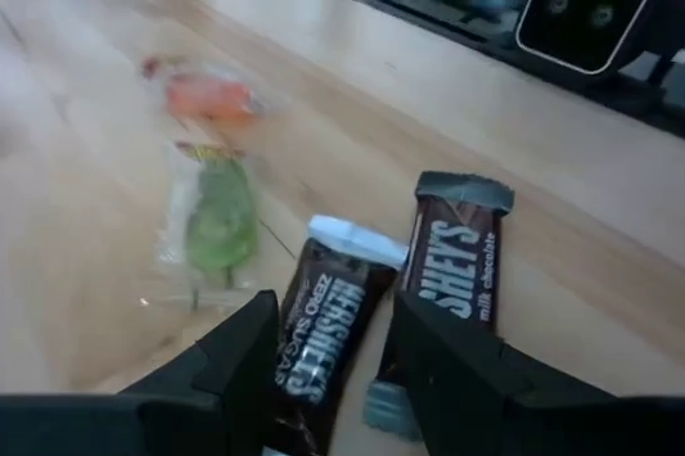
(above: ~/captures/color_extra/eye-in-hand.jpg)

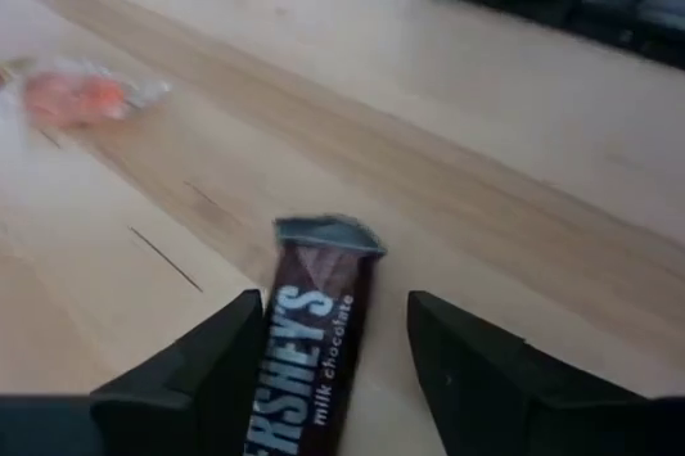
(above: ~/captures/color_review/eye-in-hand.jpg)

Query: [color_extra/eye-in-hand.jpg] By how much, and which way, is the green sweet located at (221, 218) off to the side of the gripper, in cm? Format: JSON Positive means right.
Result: {"right_cm": -3.8}
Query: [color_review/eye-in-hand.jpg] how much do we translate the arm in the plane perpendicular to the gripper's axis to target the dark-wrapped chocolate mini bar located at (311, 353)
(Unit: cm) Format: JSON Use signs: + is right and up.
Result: {"right_cm": -0.7, "up_cm": -0.7}
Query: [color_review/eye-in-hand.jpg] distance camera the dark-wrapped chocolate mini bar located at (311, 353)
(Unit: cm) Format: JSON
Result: {"result_cm": 10.1}
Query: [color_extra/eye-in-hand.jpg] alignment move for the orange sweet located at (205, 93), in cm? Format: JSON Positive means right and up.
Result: {"right_cm": -5.4, "up_cm": 5.1}
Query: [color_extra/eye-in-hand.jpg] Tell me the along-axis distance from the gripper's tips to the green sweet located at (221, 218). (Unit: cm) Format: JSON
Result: {"result_cm": 4.5}
